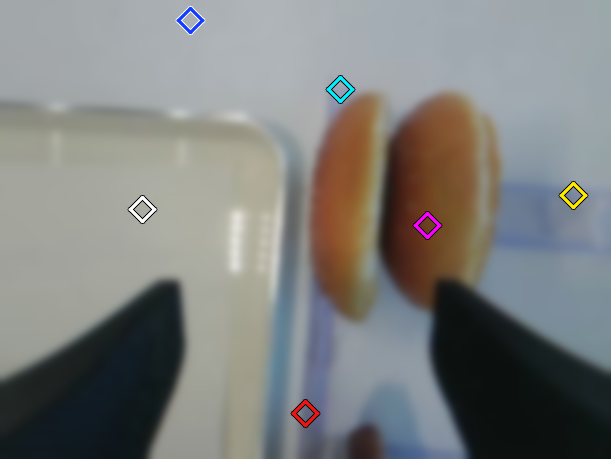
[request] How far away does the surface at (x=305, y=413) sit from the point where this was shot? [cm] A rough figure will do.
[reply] 27
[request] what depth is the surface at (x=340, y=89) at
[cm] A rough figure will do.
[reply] 27
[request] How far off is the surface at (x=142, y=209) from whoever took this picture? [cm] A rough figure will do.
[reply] 27
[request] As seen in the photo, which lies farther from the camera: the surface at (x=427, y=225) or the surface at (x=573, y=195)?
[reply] surface at (x=573, y=195)
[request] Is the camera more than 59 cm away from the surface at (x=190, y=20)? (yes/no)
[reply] no
